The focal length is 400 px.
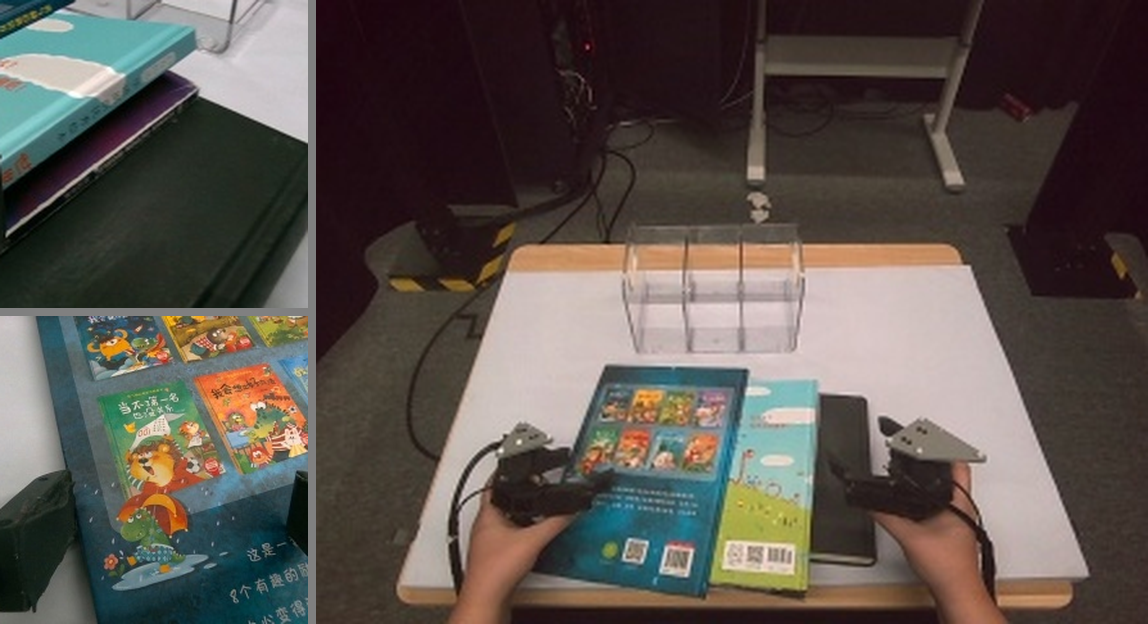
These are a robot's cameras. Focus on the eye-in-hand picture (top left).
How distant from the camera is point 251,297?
128 millimetres

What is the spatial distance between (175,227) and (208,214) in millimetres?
13

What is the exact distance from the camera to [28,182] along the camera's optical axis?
0.141m

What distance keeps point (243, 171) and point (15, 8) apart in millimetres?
151

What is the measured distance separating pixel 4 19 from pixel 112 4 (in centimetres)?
14.7

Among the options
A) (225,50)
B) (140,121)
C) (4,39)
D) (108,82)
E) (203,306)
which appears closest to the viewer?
(203,306)

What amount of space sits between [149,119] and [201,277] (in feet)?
0.226

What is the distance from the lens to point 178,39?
163 millimetres

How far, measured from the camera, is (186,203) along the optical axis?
0.478 ft

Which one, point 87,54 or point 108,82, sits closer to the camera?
point 108,82

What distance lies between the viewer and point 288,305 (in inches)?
6.27

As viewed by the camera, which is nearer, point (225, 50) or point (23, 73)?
point (23, 73)

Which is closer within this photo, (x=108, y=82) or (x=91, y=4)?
(x=108, y=82)

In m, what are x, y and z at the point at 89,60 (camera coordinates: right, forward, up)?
(-0.026, 0.161, 0.037)

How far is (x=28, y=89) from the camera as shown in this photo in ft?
0.491

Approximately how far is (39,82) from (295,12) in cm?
25.6

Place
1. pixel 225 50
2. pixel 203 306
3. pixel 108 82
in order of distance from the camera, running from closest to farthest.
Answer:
pixel 203 306, pixel 108 82, pixel 225 50

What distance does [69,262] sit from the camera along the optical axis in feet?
0.417

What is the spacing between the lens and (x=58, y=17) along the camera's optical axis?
21.2 cm

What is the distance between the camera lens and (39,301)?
11.8cm

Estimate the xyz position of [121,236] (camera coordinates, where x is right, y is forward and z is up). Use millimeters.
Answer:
(-11, 135, -28)

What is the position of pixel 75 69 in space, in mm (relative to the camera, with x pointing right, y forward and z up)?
(-31, 156, 33)
